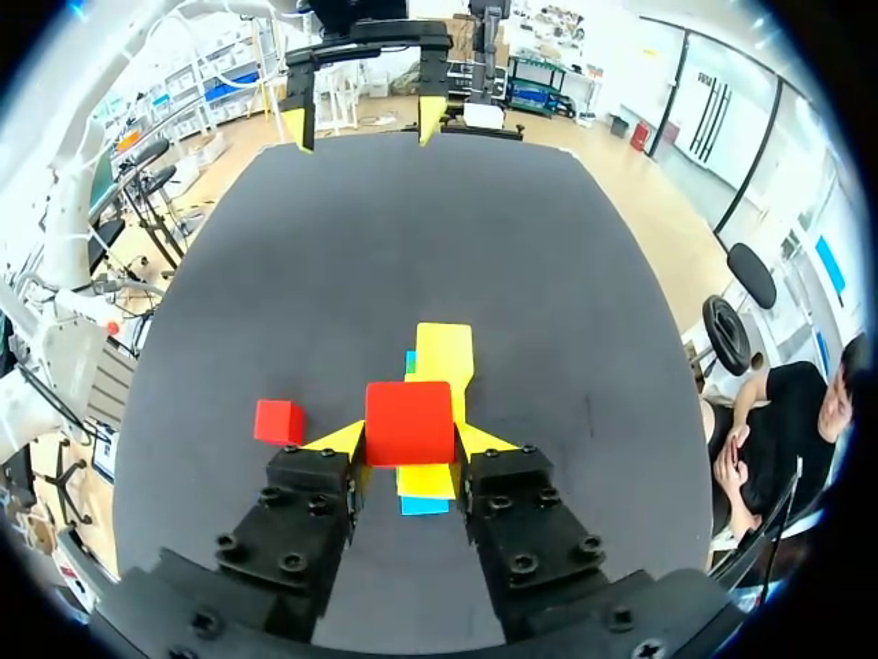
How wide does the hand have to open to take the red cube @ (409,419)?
3.0 cm
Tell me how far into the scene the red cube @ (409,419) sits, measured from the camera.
9.4 cm
